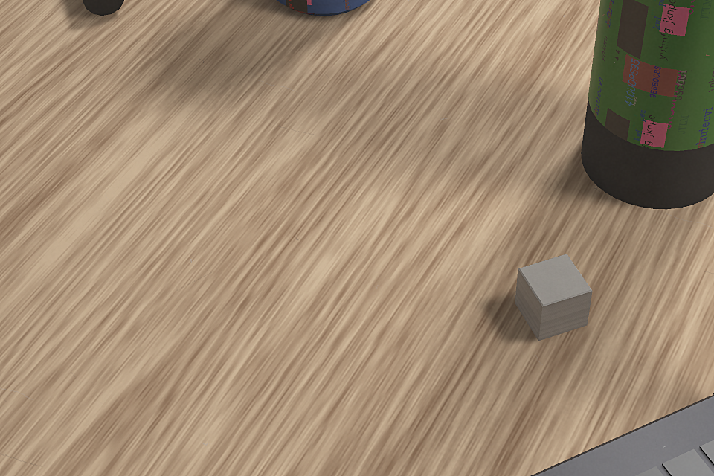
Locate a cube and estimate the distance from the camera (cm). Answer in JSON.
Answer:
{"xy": [552, 297], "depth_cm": 60.9}

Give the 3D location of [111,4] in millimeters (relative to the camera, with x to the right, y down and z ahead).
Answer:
(-146, -139, 802)

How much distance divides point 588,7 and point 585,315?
0.823 feet

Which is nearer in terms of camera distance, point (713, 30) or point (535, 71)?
point (713, 30)

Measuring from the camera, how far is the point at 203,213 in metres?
0.688

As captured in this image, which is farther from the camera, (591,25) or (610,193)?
(591,25)

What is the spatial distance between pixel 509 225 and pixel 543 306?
80 mm

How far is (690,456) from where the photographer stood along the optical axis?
0.562 m

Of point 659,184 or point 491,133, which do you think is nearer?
point 659,184

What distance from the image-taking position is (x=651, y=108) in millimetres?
638

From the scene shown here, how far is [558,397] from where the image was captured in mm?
601

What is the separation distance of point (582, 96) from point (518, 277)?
162 millimetres

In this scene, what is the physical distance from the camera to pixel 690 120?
0.640m

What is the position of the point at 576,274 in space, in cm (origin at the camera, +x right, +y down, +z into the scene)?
(10.1, 1.7, 61.8)

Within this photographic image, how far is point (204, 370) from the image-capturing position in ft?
2.022

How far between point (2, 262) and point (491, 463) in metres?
0.264

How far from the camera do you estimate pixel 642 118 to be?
25.36 inches

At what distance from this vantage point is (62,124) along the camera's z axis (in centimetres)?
73.9
